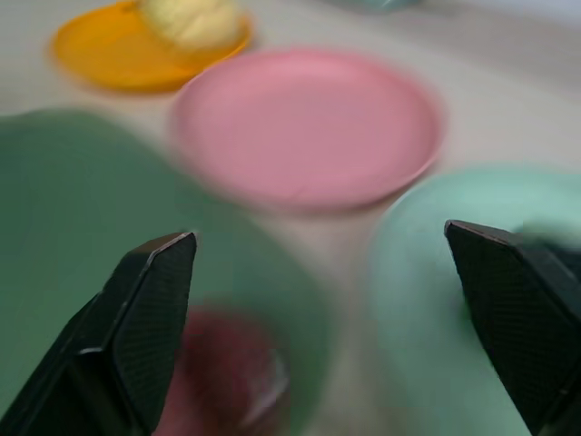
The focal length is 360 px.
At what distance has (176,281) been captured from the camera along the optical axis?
0.083 meters

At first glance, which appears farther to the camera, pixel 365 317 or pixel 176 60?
pixel 176 60

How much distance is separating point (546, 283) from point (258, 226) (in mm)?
162

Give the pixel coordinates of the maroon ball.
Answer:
(227, 381)

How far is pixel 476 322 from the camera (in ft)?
0.285

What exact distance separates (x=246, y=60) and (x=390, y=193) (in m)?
0.185

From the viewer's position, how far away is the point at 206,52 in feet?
1.049

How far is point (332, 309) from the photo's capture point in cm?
17.6

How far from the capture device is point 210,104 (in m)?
0.287

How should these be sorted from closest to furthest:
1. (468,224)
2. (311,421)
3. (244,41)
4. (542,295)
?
(542,295) < (468,224) < (311,421) < (244,41)

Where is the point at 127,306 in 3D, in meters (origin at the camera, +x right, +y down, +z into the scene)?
(-0.027, 0.015, 0.061)

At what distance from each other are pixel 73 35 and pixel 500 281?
44.2 centimetres

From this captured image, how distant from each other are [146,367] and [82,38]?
1.362 feet

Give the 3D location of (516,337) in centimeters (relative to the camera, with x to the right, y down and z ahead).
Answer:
(4.6, 2.4, 7.0)

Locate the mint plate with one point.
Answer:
[453,273]

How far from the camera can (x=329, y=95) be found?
306 millimetres

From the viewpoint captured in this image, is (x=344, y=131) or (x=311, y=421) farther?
(x=344, y=131)

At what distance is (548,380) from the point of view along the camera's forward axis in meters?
0.062

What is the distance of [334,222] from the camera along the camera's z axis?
215 millimetres
